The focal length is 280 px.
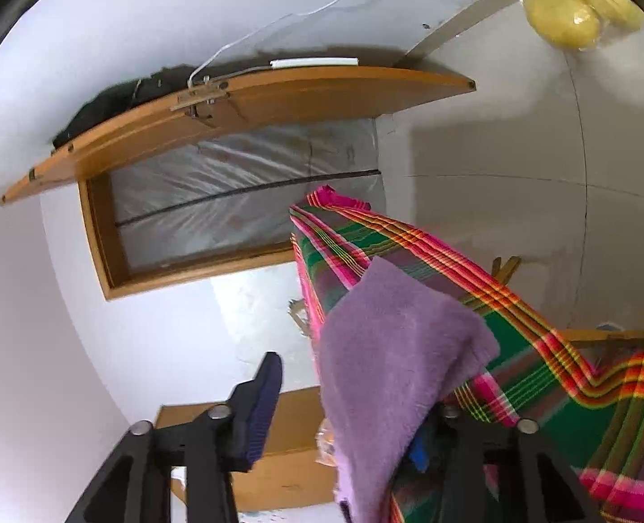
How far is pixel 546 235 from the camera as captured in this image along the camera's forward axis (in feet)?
1.995

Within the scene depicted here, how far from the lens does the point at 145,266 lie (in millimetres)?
1796

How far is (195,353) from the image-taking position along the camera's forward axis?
5.963 ft

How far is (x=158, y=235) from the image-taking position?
1.773 m

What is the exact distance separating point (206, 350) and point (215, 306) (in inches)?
14.36

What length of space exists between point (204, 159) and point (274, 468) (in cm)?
213.0

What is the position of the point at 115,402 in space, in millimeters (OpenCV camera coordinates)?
(-1927, 1226, 1756)

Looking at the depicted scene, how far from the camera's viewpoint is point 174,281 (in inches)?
63.61

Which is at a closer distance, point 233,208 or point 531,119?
point 531,119

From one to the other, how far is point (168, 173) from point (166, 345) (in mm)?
1246

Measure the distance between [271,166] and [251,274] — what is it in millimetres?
748

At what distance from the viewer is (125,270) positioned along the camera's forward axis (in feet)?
5.701

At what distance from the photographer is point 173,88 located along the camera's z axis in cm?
82.7

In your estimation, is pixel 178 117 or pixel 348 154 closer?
pixel 178 117

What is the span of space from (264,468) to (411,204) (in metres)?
1.885

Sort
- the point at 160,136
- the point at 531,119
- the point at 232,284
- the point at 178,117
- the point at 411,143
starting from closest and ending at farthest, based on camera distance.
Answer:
the point at 531,119, the point at 178,117, the point at 160,136, the point at 411,143, the point at 232,284

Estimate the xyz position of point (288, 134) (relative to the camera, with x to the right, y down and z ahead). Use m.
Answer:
(-0.232, -0.879, 1.762)

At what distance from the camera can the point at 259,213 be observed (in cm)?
187.4

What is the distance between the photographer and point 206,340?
1.816 metres

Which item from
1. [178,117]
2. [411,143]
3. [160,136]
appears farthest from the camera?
[411,143]

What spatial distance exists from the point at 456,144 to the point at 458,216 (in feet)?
1.014

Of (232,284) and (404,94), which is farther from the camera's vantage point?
(232,284)

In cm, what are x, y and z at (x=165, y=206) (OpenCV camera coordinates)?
(-111.8, -41.5, 173.9)
